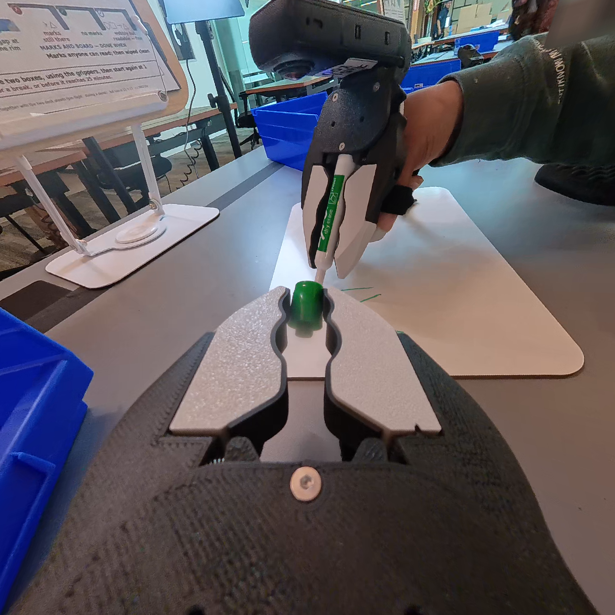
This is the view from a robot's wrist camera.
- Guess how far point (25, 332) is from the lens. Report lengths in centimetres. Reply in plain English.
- In this image, the depth of point (25, 332) is roughly 15.2 cm.
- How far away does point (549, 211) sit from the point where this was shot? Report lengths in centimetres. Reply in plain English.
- Point (549, 211) sits 29.9 cm from the camera.
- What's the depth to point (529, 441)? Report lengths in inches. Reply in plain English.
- Point (529, 441) is at a depth of 5.5 in.
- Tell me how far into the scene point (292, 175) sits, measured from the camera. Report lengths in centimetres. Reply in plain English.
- From where the picture was taken, point (292, 175) is about 53.5 cm away.
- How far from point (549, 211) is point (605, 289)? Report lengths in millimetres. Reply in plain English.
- The distance from point (605, 289) to point (549, 211) is 141 mm.
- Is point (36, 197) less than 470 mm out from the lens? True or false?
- False.
